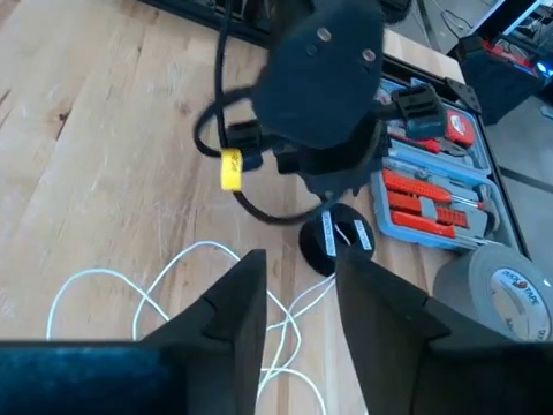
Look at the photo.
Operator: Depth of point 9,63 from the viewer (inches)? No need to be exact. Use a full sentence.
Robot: From the viewpoint of this photo, point 9,63 is 13 inches away.
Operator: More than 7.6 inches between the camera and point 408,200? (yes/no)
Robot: yes
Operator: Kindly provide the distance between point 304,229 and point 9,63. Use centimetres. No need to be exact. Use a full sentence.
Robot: The estimated distance from point 9,63 to point 304,229 is 33 centimetres.
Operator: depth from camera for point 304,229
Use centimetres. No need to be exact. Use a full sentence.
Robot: The range from the camera to point 304,229 is 38 centimetres.
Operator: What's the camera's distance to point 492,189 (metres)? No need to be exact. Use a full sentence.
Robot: The depth of point 492,189 is 0.51 metres.
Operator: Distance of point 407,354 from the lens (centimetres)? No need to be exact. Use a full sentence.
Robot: Point 407,354 lies at roughly 6 centimetres from the camera.
